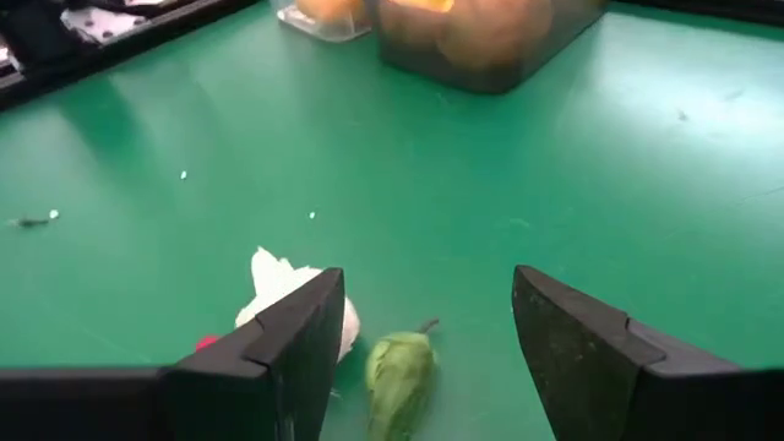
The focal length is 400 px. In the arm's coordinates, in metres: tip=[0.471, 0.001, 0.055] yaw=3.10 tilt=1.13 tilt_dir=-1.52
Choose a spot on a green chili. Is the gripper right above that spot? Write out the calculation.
Green chili: pixel (398, 370)
Spot straight below the gripper: (449, 377)
Error right in the picture ~ -0.017 m
Error up in the picture ~ -0.005 m
Picture right, in the arm's axes = (cos(yaw), sin(yaw)) = (cos(3.10), sin(3.10)) = (-0.999, 0.042)
Picture up, in the arm's axes = (-sin(yaw), cos(yaw)) = (-0.042, -0.999)
Move = error right * picture right + error up * picture up = -0.017 * (-0.999, 0.042) + (-0.005) * (-0.042, -0.999) = (0.017, 0.004) m
New position = tip + move = (0.471, 0.001) + (0.017, 0.004) = (0.488, 0.005) m
Length of the move = sqrt(0.017**2 + 0.004**2) = 0.017 m
Lined up (within 0.02 m)? 0.017 < 0.02, so yes
